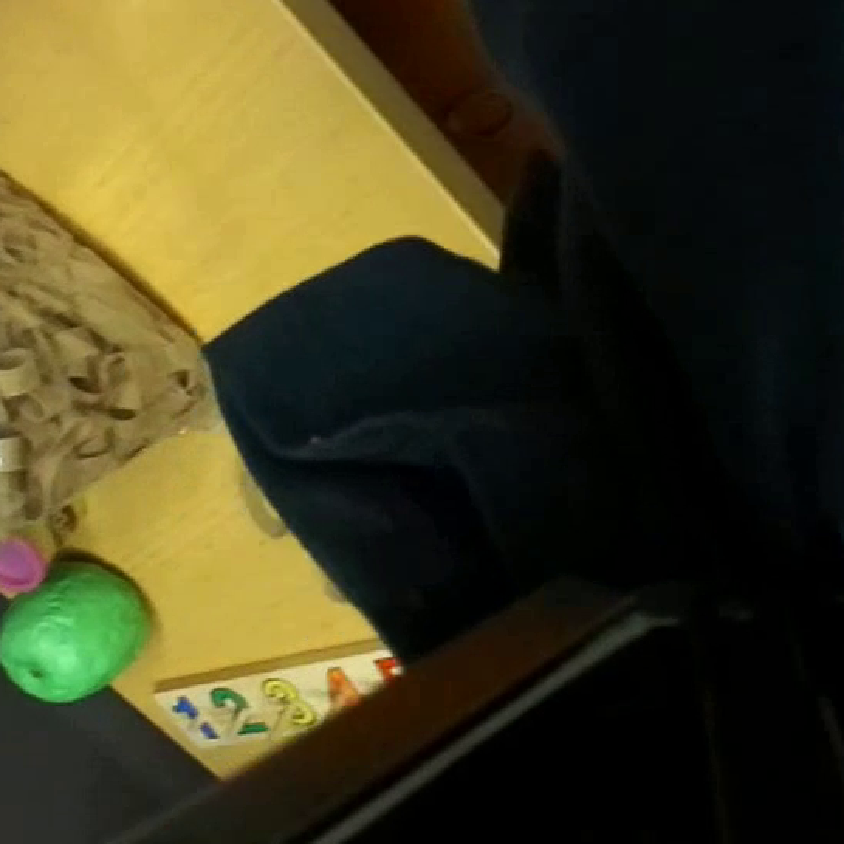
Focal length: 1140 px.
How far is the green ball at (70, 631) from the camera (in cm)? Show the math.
Physical size ≈ 6.8 cm
Opposite edges: (34, 590), (112, 678)
Apparent size = √((112 − 34)² + (678 − 590)²) = 118 px
Distance = focal length × physical size / apparent size = 1140 × 6.8 / 118 = 65.7 cm
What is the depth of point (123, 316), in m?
0.522
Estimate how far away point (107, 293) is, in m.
0.523
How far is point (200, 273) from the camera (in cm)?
54.4
